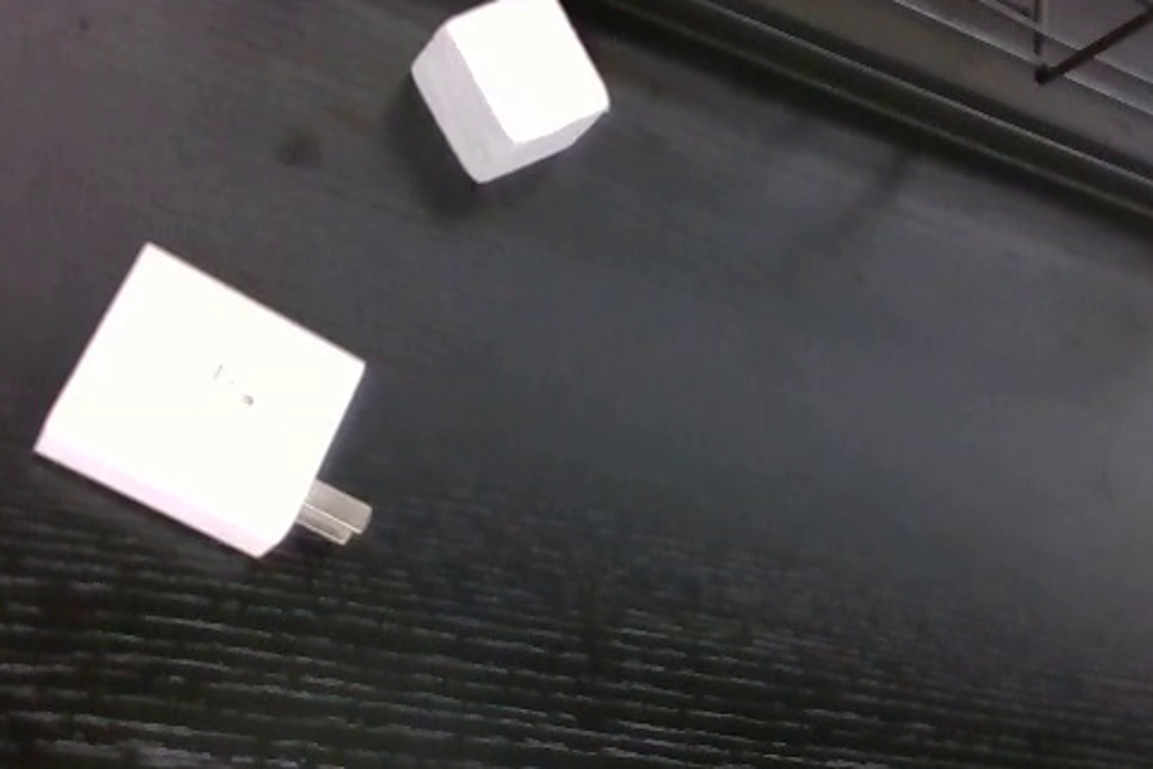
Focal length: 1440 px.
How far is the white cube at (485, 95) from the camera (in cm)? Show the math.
True size: about 4.5 cm
Endpoints: (434, 124), (581, 44)
Apparent size = sqrt((581 - 434)^2 + (124 - 44)^2) = 167 px
Depth = focal length * true size / apparent size = 1440 * 4.5 / 167 = 38.8 cm
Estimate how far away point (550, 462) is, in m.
0.386
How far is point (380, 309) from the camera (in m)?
0.371
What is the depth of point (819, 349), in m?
0.440
